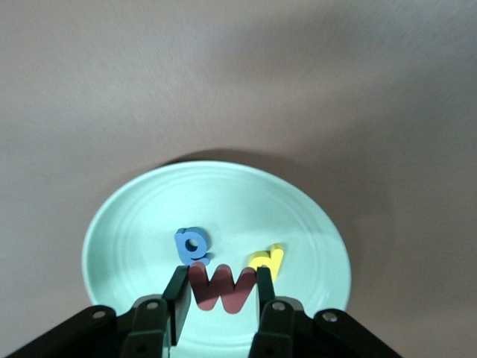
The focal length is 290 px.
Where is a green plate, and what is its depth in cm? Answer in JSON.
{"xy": [249, 210], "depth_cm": 21.5}
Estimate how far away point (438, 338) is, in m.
0.258
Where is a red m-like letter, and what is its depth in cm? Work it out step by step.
Pixel: (234, 294)
Endpoints: (190, 284), (250, 291)
Apparent size = sqrt((250 - 190)^2 + (291 - 284)^2) = 60 px
True size: about 3.2 cm
Distance = focal length * true size / apparent size = 290 * 3.2 / 60 = 15.5 cm
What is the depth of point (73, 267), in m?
0.252
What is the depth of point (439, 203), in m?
0.212
